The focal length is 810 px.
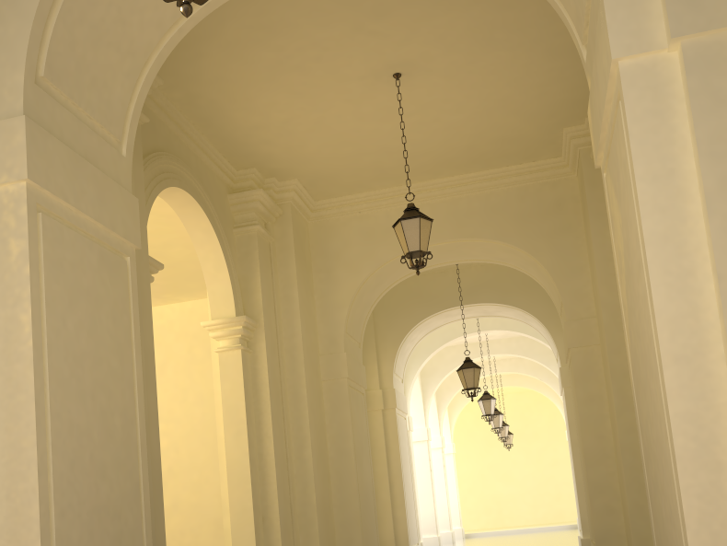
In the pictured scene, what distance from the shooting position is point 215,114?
10911 millimetres

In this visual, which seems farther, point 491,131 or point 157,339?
point 157,339

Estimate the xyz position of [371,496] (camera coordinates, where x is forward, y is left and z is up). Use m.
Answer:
(13.63, -0.14, -3.87)

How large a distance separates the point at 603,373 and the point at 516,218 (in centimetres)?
285

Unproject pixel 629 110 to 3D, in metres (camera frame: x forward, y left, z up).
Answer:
(4.50, -1.42, 0.84)

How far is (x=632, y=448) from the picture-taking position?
36.1 feet

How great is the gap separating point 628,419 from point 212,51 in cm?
719

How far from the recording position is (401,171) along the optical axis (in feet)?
43.2

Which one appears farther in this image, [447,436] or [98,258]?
[447,436]

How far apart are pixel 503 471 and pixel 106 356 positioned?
34317mm

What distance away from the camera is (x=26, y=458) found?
15.6 ft

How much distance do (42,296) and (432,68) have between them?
6497 mm

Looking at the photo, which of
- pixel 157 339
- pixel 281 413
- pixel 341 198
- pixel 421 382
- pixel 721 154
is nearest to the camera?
pixel 721 154

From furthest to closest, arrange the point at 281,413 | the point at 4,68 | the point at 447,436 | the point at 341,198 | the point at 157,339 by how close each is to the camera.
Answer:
the point at 447,436
the point at 157,339
the point at 341,198
the point at 281,413
the point at 4,68

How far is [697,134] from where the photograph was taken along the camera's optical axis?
4278 millimetres

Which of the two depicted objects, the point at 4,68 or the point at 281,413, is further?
the point at 281,413

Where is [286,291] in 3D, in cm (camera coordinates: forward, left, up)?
(1278, 121, -30)

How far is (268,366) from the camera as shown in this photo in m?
11.7

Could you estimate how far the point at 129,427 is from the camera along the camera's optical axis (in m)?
5.88

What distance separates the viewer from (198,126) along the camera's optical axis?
11.2 metres

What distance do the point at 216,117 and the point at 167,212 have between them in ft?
11.5

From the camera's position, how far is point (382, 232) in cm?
1376

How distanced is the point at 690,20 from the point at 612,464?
885 cm
